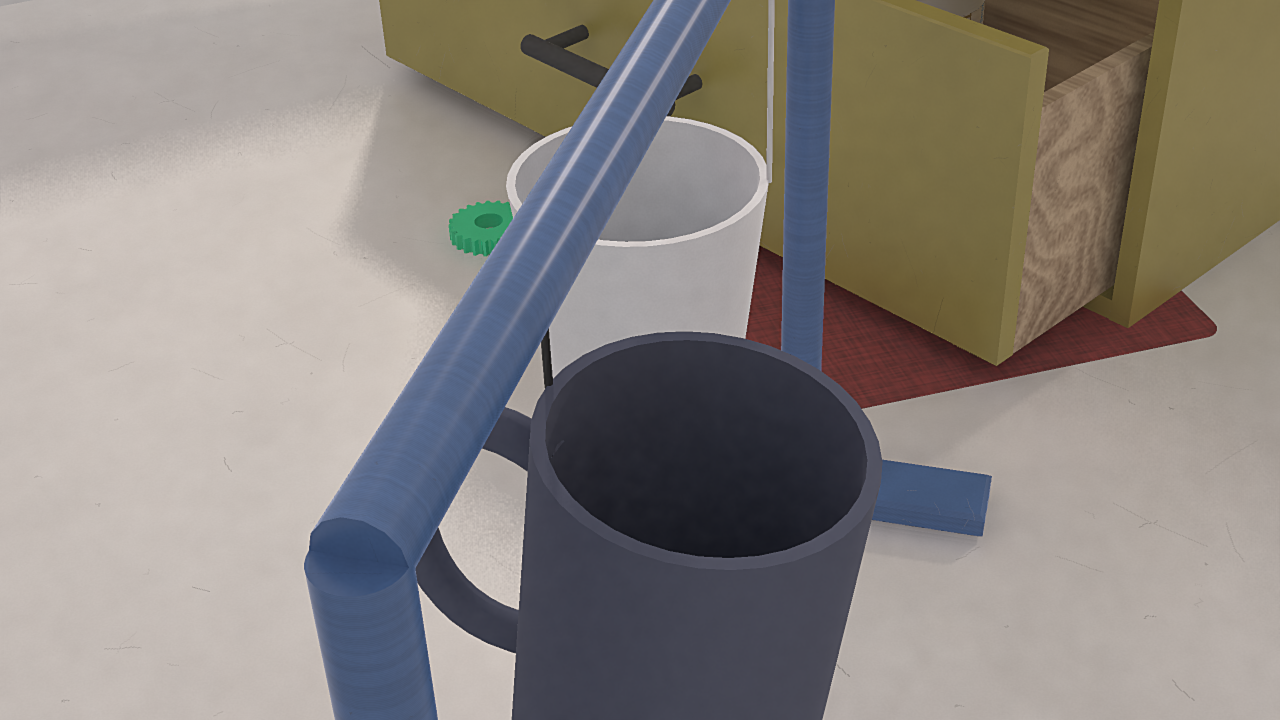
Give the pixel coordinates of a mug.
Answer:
(689, 486)

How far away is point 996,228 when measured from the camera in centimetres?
73.0

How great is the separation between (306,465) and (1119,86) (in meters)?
0.40

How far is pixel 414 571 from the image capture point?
0.26 m

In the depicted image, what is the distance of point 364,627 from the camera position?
0.828ft

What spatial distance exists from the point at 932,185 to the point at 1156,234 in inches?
4.73

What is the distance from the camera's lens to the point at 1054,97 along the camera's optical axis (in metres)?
0.71

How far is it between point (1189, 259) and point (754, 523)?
20.16 inches

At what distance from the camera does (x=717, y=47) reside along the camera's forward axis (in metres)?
0.81

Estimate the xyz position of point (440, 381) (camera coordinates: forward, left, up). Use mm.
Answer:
(278, 33, -4)

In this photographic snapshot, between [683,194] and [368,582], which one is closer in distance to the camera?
[368,582]

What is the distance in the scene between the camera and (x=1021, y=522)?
2.294ft

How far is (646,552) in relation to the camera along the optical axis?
1.003 feet

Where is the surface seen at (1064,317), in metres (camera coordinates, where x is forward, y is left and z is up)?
(0.798, -0.202, 0.020)

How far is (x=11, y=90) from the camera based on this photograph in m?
1.06

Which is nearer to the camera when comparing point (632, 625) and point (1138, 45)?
point (632, 625)

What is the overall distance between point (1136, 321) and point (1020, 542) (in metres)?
0.17

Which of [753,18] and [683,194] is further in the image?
[753,18]
